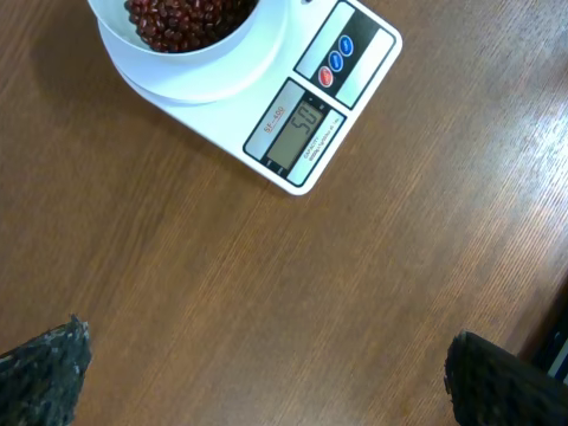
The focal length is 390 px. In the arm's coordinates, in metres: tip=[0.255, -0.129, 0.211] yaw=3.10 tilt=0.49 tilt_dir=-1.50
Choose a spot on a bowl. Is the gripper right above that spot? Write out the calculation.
Bowl: at (127, 36)
Going straight down, the gripper lands at: (289, 262)
Gap right in the image ≈ -0.107 m
Gap up in the image ≈ 0.155 m
Image right, in the arm's axes = (cos(yaw), sin(yaw)) = (cos(3.10), sin(3.10)) = (-0.999, 0.042)
Image up, in the arm's axes = (-sin(yaw), cos(yaw)) = (-0.042, -0.999)
Move = gap right × image right + gap up × image up = -0.107 × (-0.999, 0.042) + 0.155 × (-0.042, -0.999) = (0.100, -0.159) m
New position = tip + move = (0.255, -0.129) + (0.100, -0.159) = (0.355, -0.288) m
Distance to move = √(0.100² + (-0.159)²) = 0.188 m
Lined up (within 0.02 m)? 0.188 ≥ 0.02, so no
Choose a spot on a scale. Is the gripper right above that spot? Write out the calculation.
Scale: at (271, 99)
Going straight down, the gripper lands at: (289, 262)
Gap right in the image ≈ -0.014 m
Gap up in the image ≈ 0.128 m
Image right, in the arm's axes = (cos(yaw), sin(yaw)) = (cos(3.10), sin(3.10)) = (-0.999, 0.042)
Image up, in the arm's axes = (-sin(yaw), cos(yaw)) = (-0.042, -0.999)
Move = gap right × image right + gap up × image up = -0.014 × (-0.999, 0.042) + 0.128 × (-0.042, -0.999) = (0.009, -0.128) m
New position = tip + move = (0.255, -0.129) + (0.009, -0.128) = (0.264, -0.257) m
Distance to move = √(0.009² + (-0.128)²) = 0.128 m
Lined up (within 0.02 m)? 0.128 ≥ 0.02, so no
